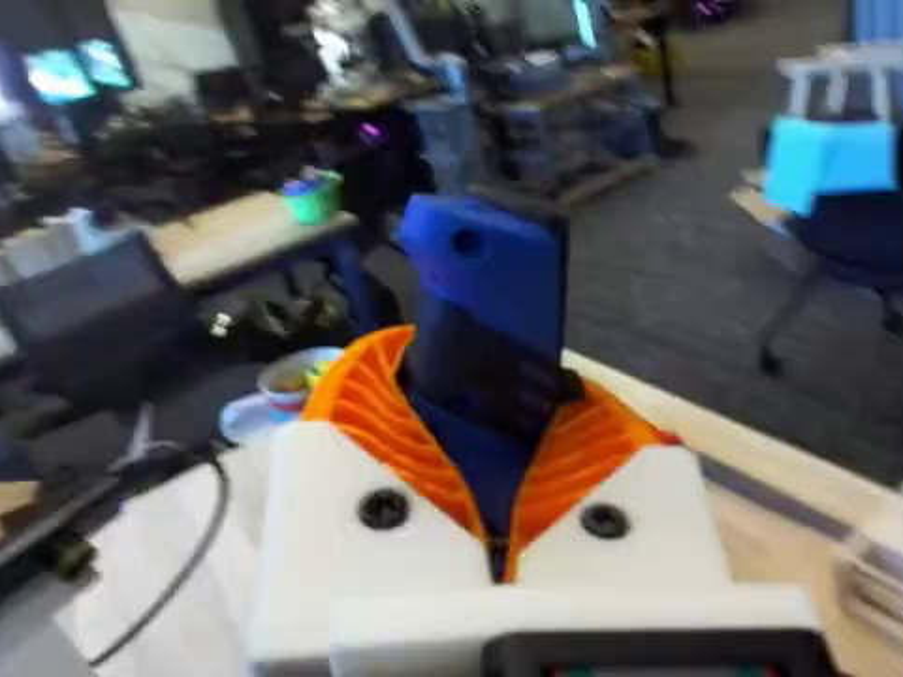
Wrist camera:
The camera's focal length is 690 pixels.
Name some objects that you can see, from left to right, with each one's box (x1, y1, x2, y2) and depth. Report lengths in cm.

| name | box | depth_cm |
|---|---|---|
| computer monitor | [23, 49, 96, 105] | 461.7 |
| computer monitor | [77, 39, 135, 90] | 468.8 |
| computer monitor | [194, 68, 254, 111] | 488.3 |
| green container | [280, 171, 342, 226] | 249.1 |
| cyan cloth | [764, 117, 899, 216] | 178.4 |

